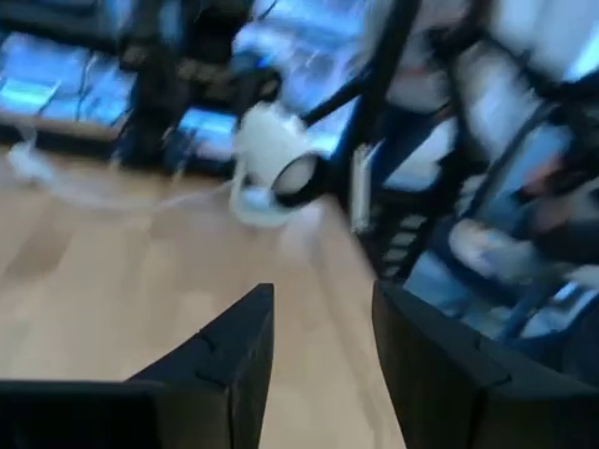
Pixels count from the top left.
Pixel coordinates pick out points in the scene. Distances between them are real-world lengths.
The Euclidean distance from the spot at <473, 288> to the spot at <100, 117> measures one hundred sixty-three centimetres.
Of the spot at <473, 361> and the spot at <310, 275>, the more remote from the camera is the spot at <310, 275>.
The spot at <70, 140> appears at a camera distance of sixty-nine centimetres.
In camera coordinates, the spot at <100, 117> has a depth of eighty centimetres.
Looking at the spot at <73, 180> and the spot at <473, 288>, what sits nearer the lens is the spot at <73, 180>.
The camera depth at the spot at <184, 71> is forty-two centimetres.
